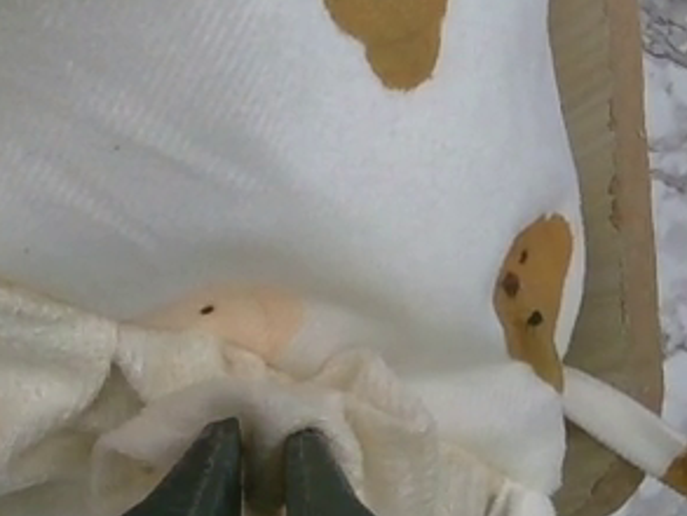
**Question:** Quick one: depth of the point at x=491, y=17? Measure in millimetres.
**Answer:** Measured from the camera, the point at x=491, y=17 is 162 mm away.

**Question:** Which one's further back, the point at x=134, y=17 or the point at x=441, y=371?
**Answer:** Between the point at x=134, y=17 and the point at x=441, y=371, the greater distance from the camera belongs to the point at x=441, y=371.

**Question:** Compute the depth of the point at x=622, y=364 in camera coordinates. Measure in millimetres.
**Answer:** The z-distance from the camera to the point at x=622, y=364 is 212 mm.

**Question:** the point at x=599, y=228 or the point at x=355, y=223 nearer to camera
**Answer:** Out of the point at x=599, y=228 and the point at x=355, y=223, closest to the camera is the point at x=355, y=223.

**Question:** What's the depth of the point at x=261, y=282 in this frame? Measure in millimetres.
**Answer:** The point at x=261, y=282 is at a depth of 151 mm.

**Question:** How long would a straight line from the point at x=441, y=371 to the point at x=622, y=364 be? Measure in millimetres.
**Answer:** The 3D distance between the point at x=441, y=371 and the point at x=622, y=364 comes to 59 mm.

